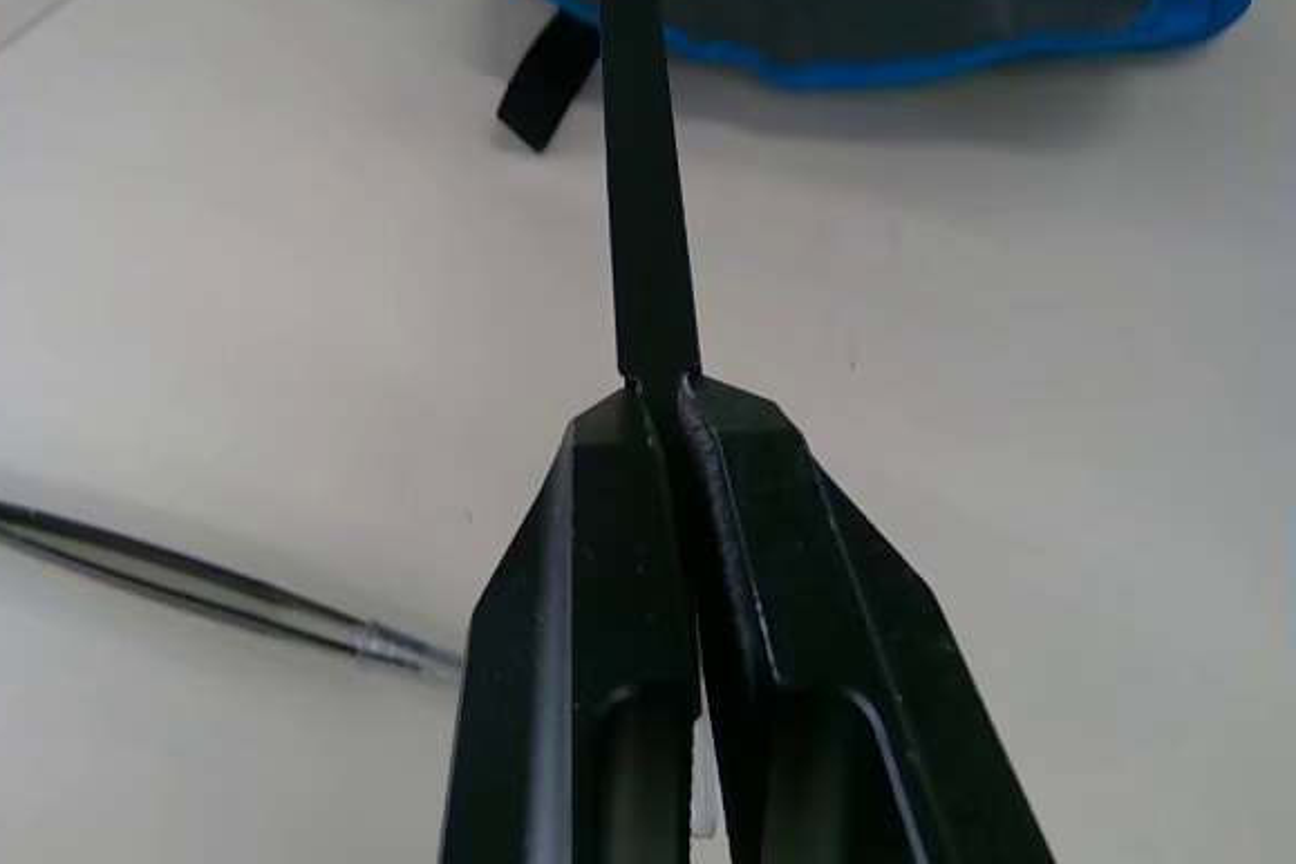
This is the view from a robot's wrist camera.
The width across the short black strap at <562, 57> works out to 1.5 centimetres.
